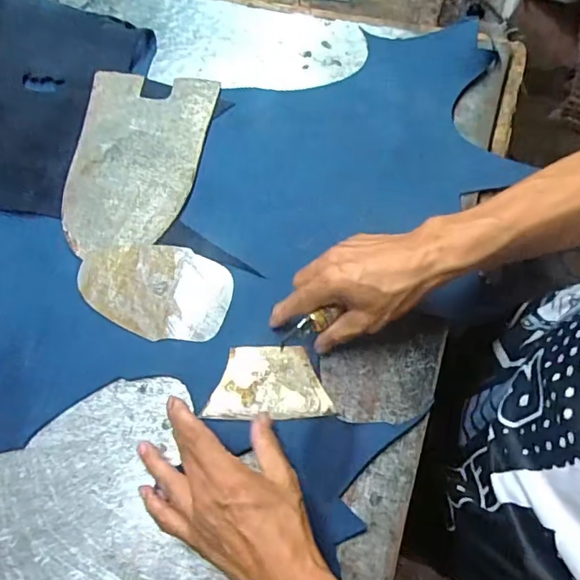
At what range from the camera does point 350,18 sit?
0.652 meters

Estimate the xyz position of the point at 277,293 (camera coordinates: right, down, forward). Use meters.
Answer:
(-0.012, 0.003, 0.489)

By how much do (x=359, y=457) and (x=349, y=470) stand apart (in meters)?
0.014

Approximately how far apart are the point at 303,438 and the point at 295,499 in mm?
76

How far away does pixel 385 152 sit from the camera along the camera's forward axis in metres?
0.570

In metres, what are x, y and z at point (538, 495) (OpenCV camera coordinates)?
(0.164, 0.136, 0.334)

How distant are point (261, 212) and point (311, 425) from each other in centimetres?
23.1

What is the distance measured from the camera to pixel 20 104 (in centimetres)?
59.8

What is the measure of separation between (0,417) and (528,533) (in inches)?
17.03

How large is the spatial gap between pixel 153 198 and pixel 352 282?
9.92 inches

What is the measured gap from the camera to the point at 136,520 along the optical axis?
0.410 metres

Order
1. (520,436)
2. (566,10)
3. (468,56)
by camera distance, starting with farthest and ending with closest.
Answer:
1. (566,10)
2. (468,56)
3. (520,436)

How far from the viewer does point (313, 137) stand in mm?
582

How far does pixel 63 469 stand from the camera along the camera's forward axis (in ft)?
1.401

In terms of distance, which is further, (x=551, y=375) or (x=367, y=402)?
(x=367, y=402)

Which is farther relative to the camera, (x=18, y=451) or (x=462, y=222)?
(x=18, y=451)

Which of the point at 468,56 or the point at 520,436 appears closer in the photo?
the point at 520,436

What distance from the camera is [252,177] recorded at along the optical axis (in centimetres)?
55.9

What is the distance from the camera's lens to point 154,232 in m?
0.514

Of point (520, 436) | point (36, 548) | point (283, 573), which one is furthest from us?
point (36, 548)

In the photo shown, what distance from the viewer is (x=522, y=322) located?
53.5cm

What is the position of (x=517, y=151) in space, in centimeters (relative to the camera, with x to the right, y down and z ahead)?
(77.8, -47.4, 172.5)

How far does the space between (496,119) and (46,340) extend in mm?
526
